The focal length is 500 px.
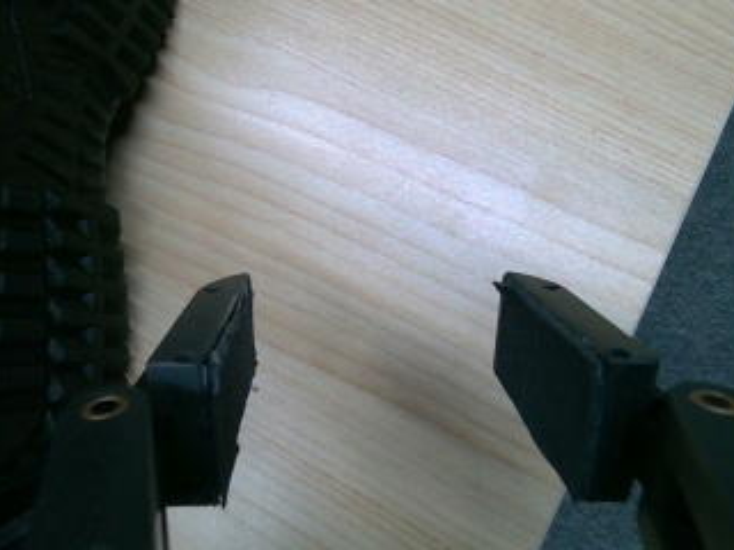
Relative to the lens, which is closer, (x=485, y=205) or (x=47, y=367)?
(x=47, y=367)

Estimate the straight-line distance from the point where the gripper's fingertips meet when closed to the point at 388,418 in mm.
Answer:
44

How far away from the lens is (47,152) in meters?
0.12

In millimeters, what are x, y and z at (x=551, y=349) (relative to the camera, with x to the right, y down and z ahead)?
(30, 12, 83)

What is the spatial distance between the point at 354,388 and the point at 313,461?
0.076 ft

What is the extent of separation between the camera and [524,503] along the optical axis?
13.6 centimetres

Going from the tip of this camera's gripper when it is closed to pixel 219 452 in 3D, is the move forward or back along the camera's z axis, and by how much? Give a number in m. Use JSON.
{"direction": "back", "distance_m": 0.042}

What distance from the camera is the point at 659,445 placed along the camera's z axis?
0.07 meters

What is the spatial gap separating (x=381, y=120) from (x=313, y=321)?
0.224ft

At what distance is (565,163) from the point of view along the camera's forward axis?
0.16 m

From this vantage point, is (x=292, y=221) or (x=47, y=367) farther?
(x=292, y=221)

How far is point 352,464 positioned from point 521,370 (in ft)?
0.21

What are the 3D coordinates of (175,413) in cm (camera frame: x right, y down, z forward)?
(-2.7, 1.9, 6.8)

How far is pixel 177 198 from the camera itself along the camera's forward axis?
0.16m

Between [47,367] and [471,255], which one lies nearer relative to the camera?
[47,367]

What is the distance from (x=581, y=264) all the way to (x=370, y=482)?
0.09 meters

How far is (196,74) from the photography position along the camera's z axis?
0.17 metres

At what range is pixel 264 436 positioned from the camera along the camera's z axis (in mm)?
140

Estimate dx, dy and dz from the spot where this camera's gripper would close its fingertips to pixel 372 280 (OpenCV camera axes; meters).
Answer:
(0.000, -0.005, 0.037)

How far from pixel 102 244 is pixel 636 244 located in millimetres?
152

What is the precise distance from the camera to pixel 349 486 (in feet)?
0.45

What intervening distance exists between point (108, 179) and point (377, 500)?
5.12 inches

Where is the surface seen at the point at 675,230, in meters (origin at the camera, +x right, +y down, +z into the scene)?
(0.090, -0.013, 0.151)

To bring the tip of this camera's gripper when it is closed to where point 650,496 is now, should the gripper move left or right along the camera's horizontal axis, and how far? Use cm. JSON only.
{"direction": "right", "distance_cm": 3.7}

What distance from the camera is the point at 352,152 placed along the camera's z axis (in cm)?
15.8
